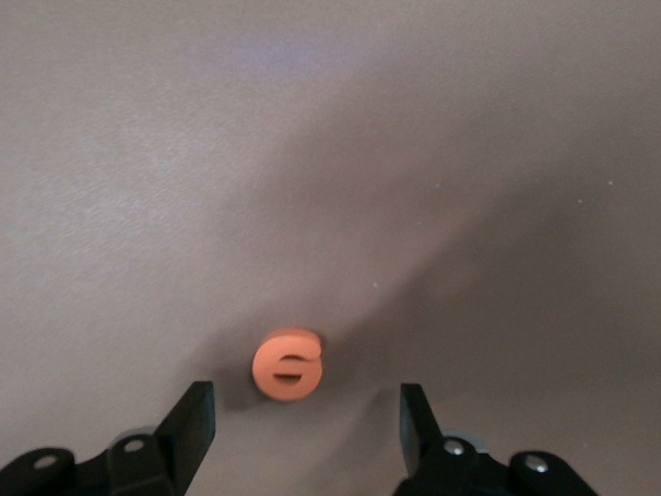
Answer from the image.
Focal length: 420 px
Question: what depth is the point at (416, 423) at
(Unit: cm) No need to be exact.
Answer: Approx. 12cm

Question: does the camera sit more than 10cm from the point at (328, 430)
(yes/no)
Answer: Yes

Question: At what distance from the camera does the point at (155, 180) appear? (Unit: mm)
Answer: Approx. 150mm

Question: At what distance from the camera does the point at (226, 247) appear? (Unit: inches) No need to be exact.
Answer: Approx. 6in

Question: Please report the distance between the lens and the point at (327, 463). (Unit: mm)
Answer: Approx. 171mm

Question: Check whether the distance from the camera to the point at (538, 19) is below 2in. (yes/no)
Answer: No

